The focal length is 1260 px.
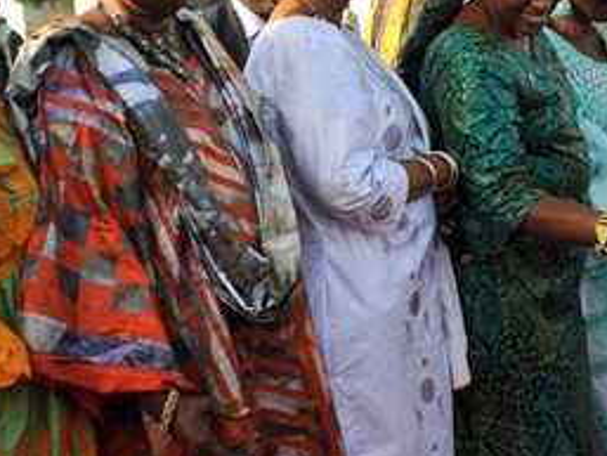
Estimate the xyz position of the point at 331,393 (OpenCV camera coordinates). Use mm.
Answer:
(77, 445, 3404)

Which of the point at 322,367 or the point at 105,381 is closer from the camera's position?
the point at 105,381

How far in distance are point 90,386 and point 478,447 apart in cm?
154

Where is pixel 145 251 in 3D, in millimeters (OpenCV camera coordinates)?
(-367, 55, 2958)

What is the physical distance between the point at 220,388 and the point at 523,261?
46.3 inches

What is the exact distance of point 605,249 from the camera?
11.4 feet

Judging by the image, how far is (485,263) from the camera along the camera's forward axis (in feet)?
12.4

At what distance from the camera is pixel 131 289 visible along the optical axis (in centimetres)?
285

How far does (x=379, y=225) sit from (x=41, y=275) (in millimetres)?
1043

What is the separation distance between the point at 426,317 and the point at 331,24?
88 cm

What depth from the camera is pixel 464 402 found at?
3.87 meters

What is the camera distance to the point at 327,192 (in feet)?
10.9

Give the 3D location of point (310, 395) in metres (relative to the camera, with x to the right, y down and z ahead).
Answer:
(0.02, 0.43, 3.27)

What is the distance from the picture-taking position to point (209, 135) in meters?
3.07

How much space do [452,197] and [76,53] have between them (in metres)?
1.27

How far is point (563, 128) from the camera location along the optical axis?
3.78 m

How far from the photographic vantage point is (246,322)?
3.18 meters

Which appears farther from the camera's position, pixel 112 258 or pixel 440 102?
pixel 440 102

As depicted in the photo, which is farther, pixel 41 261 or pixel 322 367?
pixel 322 367

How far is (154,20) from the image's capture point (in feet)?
10.5

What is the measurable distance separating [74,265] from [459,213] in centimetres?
141
